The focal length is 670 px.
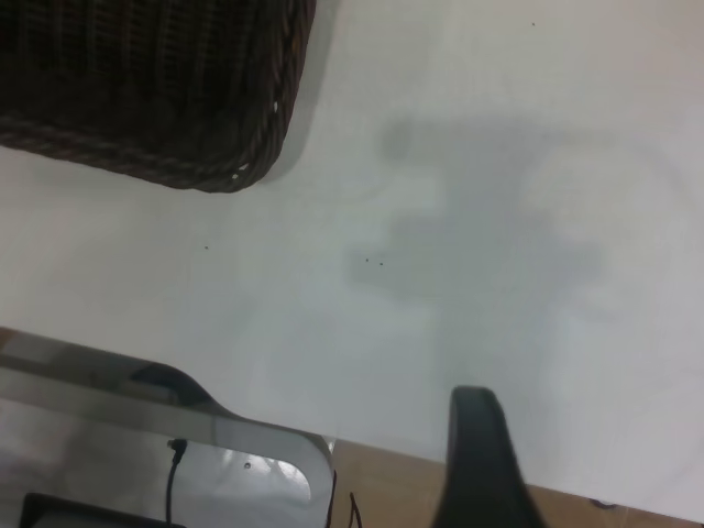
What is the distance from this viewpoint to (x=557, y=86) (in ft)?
1.396

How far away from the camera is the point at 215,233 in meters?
0.444

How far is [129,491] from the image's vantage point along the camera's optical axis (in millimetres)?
823

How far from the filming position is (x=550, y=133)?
0.431 meters

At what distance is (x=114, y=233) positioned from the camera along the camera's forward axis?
445 millimetres

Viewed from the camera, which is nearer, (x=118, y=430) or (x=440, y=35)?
(x=440, y=35)

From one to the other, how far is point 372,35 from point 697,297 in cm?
27.3

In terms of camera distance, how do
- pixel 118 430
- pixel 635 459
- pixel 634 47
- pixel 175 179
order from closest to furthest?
pixel 175 179 < pixel 634 47 < pixel 635 459 < pixel 118 430

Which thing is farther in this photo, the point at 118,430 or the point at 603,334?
the point at 118,430

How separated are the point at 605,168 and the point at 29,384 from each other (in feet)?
2.306

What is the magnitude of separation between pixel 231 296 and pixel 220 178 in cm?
13.0

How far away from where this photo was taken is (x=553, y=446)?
1.529 ft

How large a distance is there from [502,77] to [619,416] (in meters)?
0.242

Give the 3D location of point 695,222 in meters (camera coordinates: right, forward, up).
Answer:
(0.227, 0.439, 0.031)

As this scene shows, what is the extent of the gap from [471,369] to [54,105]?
30.4cm

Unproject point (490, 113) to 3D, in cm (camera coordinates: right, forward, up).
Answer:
(9.2, 42.9, 10.0)

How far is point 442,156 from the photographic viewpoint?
0.434m

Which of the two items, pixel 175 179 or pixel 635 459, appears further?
pixel 635 459

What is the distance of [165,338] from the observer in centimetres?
45.7

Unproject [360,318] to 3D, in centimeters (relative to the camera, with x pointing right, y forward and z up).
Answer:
(1.0, 45.3, -3.3)

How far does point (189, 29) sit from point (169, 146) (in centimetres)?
10.4

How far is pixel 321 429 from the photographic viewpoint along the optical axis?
0.467m

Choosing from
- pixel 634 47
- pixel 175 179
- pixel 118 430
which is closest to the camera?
pixel 175 179
